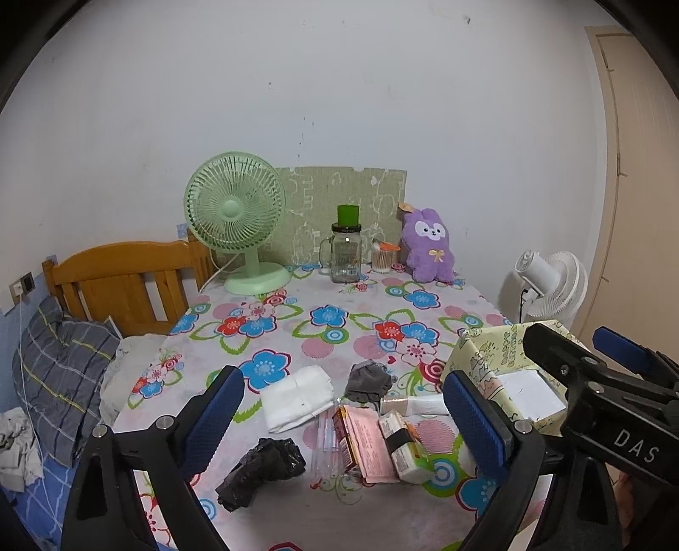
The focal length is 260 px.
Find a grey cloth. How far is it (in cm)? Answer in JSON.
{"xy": [368, 383], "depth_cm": 30.5}
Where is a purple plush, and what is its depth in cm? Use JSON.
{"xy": [425, 234], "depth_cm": 65.6}
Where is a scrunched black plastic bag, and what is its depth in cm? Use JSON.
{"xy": [272, 460], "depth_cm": 21.0}
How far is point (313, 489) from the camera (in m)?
0.21
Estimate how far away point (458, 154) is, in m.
0.65
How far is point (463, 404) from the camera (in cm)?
8.7
